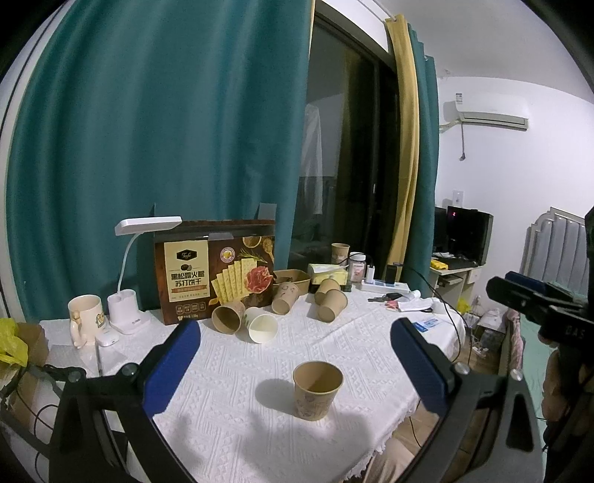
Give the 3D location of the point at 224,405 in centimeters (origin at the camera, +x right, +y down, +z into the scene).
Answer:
(-11.6, 25.0, 30.4)

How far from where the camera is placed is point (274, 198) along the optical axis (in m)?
0.711

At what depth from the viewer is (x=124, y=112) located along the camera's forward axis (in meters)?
0.373

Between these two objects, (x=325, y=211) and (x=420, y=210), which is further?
(x=325, y=211)

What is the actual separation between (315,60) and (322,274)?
1489mm

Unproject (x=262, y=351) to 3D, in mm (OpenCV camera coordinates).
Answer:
(-71, 215, 469)

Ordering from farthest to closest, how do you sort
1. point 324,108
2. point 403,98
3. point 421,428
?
point 324,108 → point 403,98 → point 421,428

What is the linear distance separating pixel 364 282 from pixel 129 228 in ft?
2.550

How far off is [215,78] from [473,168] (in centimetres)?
229.5

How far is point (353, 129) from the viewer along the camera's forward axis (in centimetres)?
135.2

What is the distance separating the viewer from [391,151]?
47.59 inches

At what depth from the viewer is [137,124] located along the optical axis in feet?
1.353

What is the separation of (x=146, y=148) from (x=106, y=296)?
412 millimetres

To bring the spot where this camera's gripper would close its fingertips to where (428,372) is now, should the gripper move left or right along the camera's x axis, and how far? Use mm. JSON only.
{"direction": "right", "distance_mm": 52}

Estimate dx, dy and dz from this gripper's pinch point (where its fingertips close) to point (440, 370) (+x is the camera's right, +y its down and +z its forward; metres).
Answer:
(0.055, 0.009, -0.067)

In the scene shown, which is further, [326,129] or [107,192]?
[326,129]

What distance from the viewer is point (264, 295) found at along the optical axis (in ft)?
2.197

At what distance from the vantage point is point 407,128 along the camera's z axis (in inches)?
40.86

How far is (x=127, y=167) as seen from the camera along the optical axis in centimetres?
43.5

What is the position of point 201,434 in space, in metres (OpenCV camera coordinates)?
(-0.136, 0.264, 0.235)

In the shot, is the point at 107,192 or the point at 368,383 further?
the point at 107,192

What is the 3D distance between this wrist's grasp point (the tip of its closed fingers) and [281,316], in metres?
0.520

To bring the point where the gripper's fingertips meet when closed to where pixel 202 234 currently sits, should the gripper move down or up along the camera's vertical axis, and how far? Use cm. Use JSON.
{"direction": "up", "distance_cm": 8.2}

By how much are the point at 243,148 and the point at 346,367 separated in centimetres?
65.9

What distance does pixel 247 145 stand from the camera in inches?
25.10

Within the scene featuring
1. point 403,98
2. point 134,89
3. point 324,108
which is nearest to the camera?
point 134,89

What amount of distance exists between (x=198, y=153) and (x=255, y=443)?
0.664 meters
